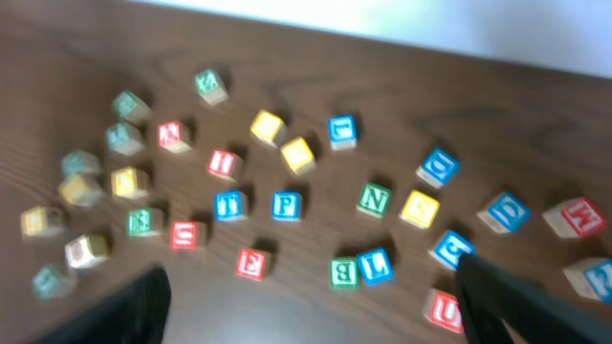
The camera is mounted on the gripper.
How far do I shift left or right to line up with the yellow-faced cube near (419, 210)? Measure in cm. Round it.
The horizontal offset in the image from the tool tip to the yellow-faced cube near (419, 210) is 12 centimeters right.
how much further does the gripper need to advance to be level with the green-edged cube near (342, 266)
Measure in cm. Round it.
Moving straight along its axis, the tool tip reaches the level of the green-edged cube near (342, 266) after 18 centimeters.
Give the horizontal offset in the image from the fingertips to the green-edged cube near (342, 266). Measure in cm. Round it.
Centering the tool tip on the green-edged cube near (342, 266) calls for a sideways translation of 4 centimeters right.
Would the gripper still be short of the yellow-faced cube near (419, 210) after advancing 50 centimeters in the direction it points? Return a boolean.
False
